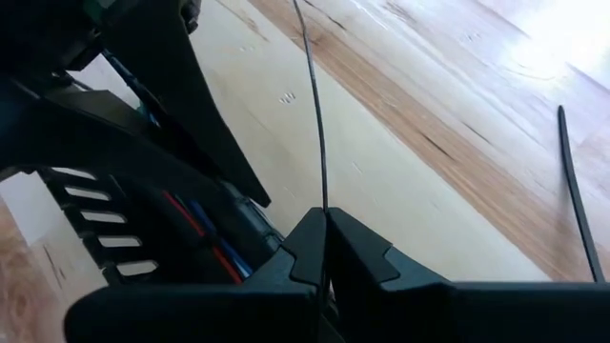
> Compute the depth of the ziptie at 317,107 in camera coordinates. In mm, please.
Depth: 162 mm.
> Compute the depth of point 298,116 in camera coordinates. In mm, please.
Depth: 162 mm.
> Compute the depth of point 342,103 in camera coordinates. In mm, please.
Depth: 161 mm.
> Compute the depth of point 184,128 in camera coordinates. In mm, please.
Depth: 95 mm.
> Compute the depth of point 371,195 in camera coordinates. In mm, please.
Depth: 146 mm.
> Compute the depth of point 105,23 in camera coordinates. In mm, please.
Depth: 72 mm.
